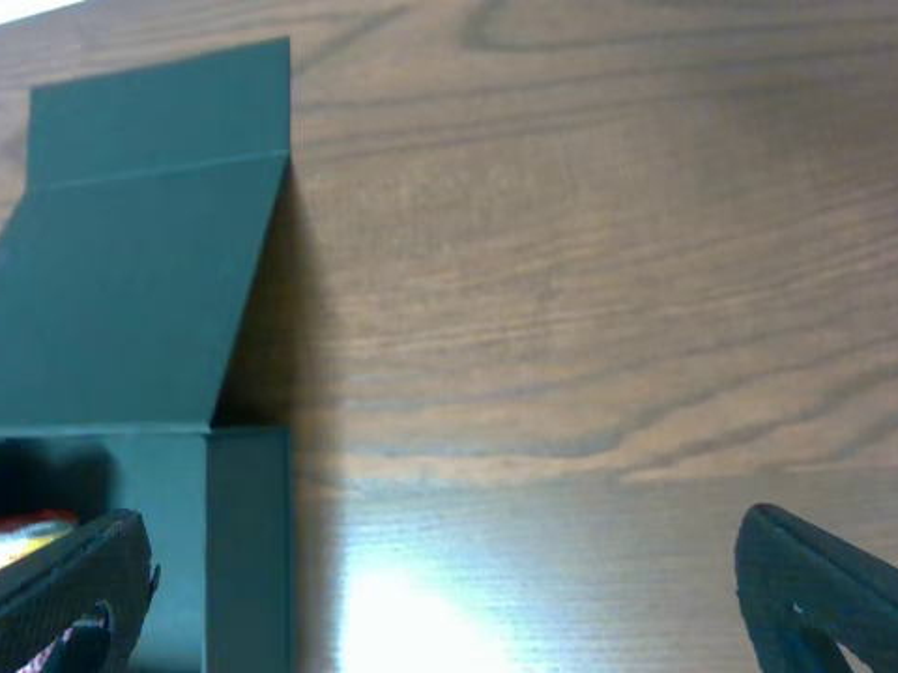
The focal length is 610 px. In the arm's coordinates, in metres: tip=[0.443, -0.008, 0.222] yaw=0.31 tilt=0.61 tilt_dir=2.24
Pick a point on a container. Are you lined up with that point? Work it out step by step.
Container: at (246, 543)
Going straight down, the gripper lands at: (541, 461)
Offset right in the picture ≈ -0.144 m
Offset up in the picture ≈ -0.040 m
Picture right, in the arm's axes = (cos(yaw), sin(yaw)) = (cos(0.31), sin(0.31)) = (0.952, 0.305)
Picture up, in the arm's axes = (-sin(yaw), cos(yaw)) = (-0.305, 0.952)
Move = offset right · picture right + offset up · picture up = -0.144 · (0.952, 0.305) + (-0.040) · (-0.305, 0.952) = (-0.125, -0.082) m
Target = tip + move = (0.443, -0.008) + (-0.125, -0.082) = (0.318, -0.090) m
Length of the move = √((-0.125)² + (-0.082)²) = 0.149 m
Lined up (within 0.02 m)? 0.149 ≥ 0.02, so no
